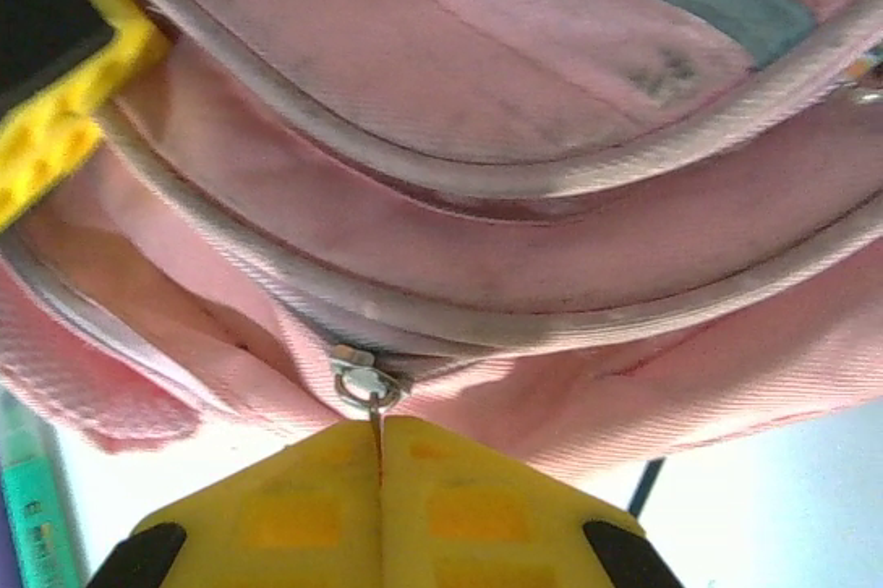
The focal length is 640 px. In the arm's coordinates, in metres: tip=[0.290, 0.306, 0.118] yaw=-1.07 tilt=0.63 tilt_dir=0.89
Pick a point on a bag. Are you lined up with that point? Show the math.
Bag: pixel (494, 20)
Spot straight below the gripper: (431, 406)
Error right in the image ≈ 0.017 m
Error up in the image ≈ 0.075 m
Image right, in the arm's axes = (cos(yaw), sin(yaw)) = (cos(-1.07), sin(-1.07)) = (0.480, -0.877)
Image up, in the arm's axes = (-sin(yaw), cos(yaw)) = (0.877, 0.480)
Move = error right * image right + error up * image up = 0.017 * (0.480, -0.877) + 0.075 * (0.877, 0.480) = (0.074, 0.021) m
New position = tip + move = (0.290, 0.306) + (0.074, 0.021) = (0.364, 0.327) m
Length of the move = sqrt(0.074^2 + 0.021^2) = 0.077 m
Lined up (within 0.02 m)? 0.077 >= 0.02, so no
